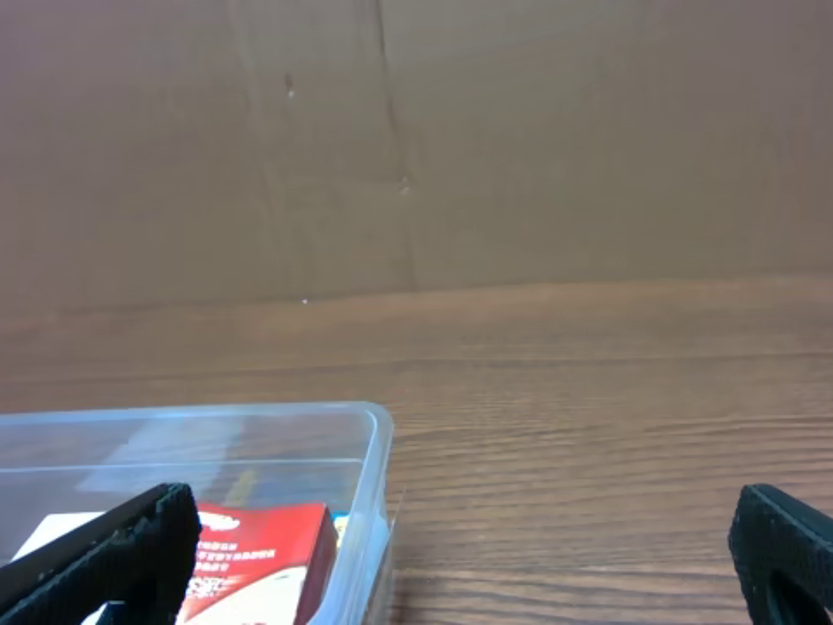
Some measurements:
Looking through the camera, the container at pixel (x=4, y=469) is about 30.8 centimetres away.
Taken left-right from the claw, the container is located 25.1 centimetres to the left.
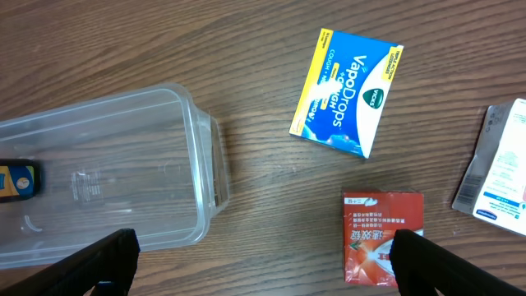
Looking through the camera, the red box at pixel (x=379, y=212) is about 24.9 centimetres away.
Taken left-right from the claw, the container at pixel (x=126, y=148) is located 17.0 centimetres to the left.
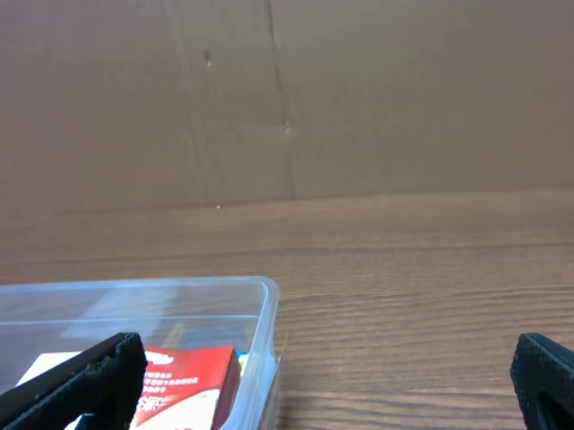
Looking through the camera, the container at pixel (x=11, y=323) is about 30.8 centimetres away.
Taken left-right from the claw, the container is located 25.1 centimetres to the left.
